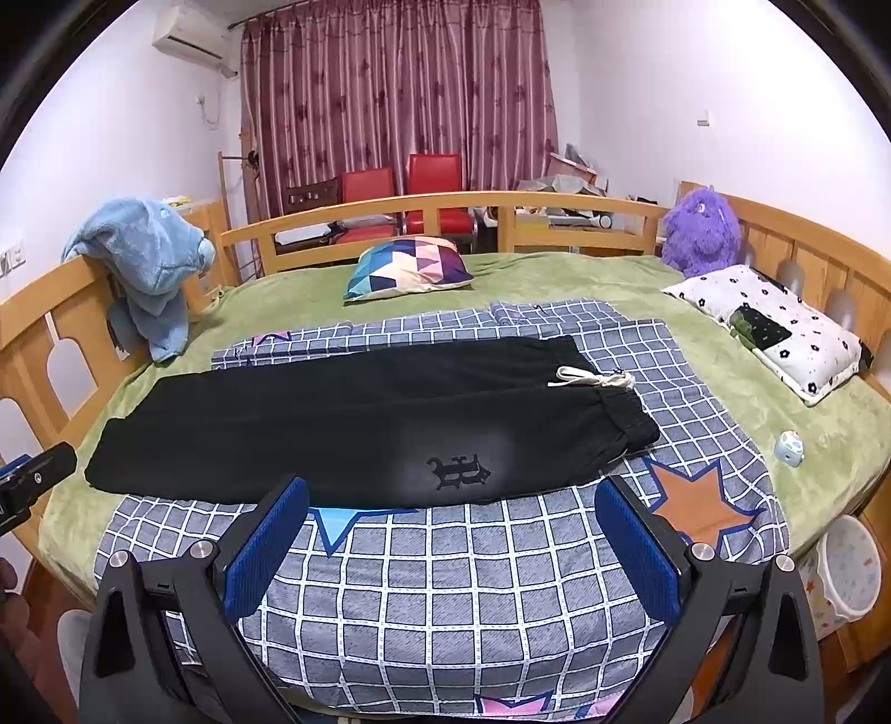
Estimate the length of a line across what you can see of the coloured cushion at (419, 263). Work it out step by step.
Physical size: about 33.0 cm
Edges: (352, 273), (462, 258)
Size in pixels = sqrt((462 - 352)^2 + (273 - 258)^2) = 111 px
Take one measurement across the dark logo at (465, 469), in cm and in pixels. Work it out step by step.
Physical size: about 6.4 cm
Edges: (433, 473), (486, 468)
Size in pixels = sqrt((486 - 433)^2 + (473 - 468)^2) = 53 px
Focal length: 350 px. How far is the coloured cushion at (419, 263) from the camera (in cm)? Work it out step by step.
Distance from the camera = focal length * physical size / size in pixels = 350 * 33.0 / 111 = 104.1 cm
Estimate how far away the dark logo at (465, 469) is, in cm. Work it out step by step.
Distance from the camera = focal length * physical size / size in pixels = 350 * 6.4 / 53 = 42.3 cm
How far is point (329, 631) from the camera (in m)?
0.24
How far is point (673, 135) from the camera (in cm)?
111.0
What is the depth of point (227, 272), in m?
1.16
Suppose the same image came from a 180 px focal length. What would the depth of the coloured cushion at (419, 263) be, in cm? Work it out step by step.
Distance from the camera = focal length * physical size / size in pixels = 180 * 33.0 / 111 = 53.5 cm
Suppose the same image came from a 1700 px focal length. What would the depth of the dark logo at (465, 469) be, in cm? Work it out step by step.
Distance from the camera = focal length * physical size / size in pixels = 1700 * 6.4 / 53 = 205.3 cm
